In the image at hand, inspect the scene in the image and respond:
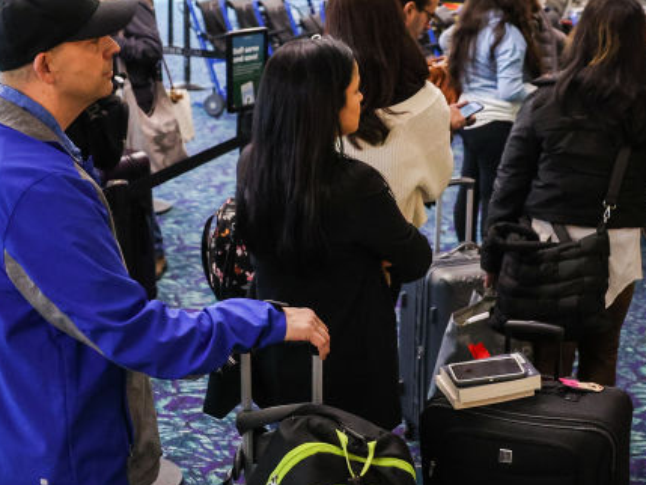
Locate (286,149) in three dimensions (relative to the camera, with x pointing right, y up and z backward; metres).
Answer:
(-0.08, 0.20, -2.60)

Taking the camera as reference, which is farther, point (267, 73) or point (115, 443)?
point (267, 73)

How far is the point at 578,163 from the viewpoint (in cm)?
370

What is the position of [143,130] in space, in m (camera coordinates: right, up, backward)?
(-0.91, 0.57, -6.01)

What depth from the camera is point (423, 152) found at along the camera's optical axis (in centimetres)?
346

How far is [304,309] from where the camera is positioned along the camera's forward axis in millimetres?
2230

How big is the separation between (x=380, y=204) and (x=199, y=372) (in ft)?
2.31

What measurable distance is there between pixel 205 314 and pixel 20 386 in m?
0.35

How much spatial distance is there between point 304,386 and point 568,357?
1.56 meters

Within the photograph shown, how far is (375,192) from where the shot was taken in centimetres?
263

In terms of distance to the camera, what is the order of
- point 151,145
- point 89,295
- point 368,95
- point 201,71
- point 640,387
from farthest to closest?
point 201,71 → point 151,145 → point 640,387 → point 368,95 → point 89,295

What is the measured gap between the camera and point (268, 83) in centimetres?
264

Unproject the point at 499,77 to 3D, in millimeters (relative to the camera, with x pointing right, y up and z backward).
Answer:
(782, 732, -5233)

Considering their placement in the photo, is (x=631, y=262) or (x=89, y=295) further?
(x=631, y=262)

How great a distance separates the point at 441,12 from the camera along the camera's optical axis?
942 centimetres

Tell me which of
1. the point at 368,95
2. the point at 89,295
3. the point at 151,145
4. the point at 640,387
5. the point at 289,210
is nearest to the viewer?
the point at 89,295

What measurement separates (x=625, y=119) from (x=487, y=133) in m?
1.66

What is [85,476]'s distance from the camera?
2.14m

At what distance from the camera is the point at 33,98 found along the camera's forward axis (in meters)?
2.13

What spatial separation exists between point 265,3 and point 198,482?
7.03 meters

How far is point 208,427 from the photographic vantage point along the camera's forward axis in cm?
444

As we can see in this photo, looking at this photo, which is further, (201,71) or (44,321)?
(201,71)

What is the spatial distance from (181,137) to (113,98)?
2441 millimetres
